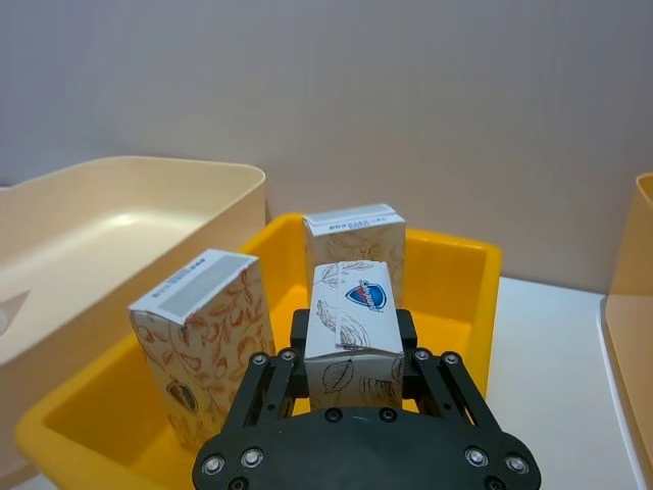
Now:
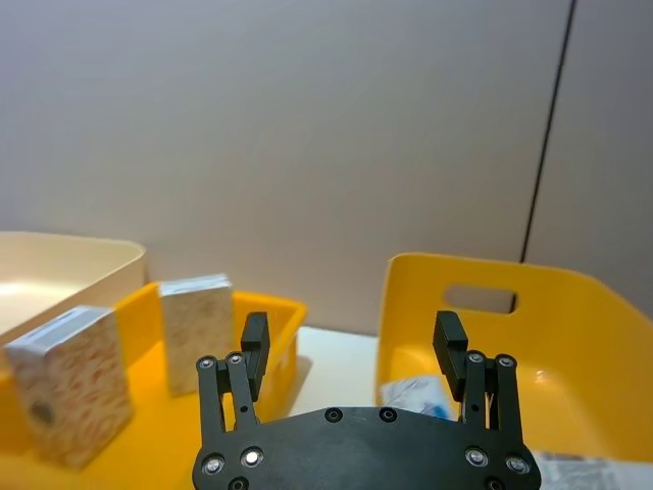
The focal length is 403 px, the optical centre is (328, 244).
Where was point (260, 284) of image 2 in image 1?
[409, 215]
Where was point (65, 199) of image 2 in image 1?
[173, 116]
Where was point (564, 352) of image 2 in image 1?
out of view
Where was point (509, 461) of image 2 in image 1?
on the gripper
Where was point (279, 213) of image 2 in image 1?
[443, 120]
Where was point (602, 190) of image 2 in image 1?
out of view
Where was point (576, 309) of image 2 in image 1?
out of view
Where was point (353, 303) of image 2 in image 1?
[539, 243]
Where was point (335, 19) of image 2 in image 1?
out of view
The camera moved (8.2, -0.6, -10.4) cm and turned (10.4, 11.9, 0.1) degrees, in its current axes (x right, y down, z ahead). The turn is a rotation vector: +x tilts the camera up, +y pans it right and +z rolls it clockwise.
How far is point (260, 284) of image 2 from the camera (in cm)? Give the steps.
Same point in image 1: (409, 215)
Lens distortion: small
With the camera's turn undone = (409, 215) rotated by (-10.4, -11.9, -0.1) degrees = (324, 288)
Disparity in x = 324 − 260 = 64 px
Pixels from centre = 324 − 328 = -4 px
Depth = (focal length × move right − pixels from centre × move ahead) ÷ disparity = (403 × 8.2 − (-4) × (-10.4)) ÷ 64 = (3304.6 − 41.6) ÷ 64 = 3263 ÷ 64 = 51.0 cm
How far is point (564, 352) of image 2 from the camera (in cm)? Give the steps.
Same point in image 1: out of view, so can't triangulate
Estimated depth ≈ 40.3 cm
